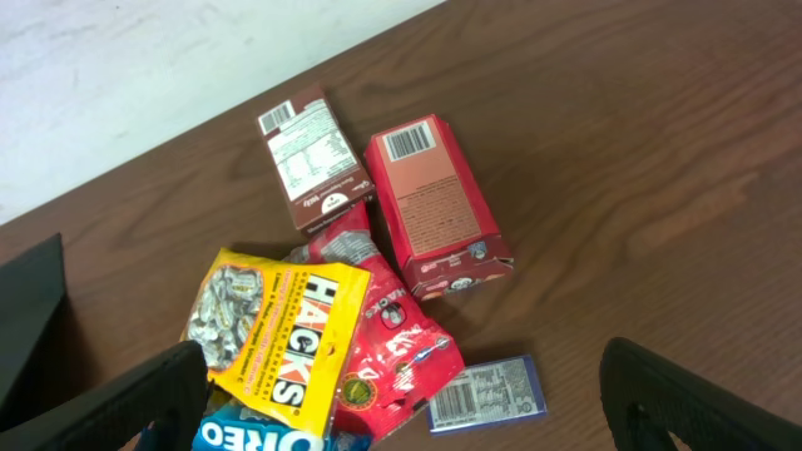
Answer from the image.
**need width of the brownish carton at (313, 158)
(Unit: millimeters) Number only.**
70

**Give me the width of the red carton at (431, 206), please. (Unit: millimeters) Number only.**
80

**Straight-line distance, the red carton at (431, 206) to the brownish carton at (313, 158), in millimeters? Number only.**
129

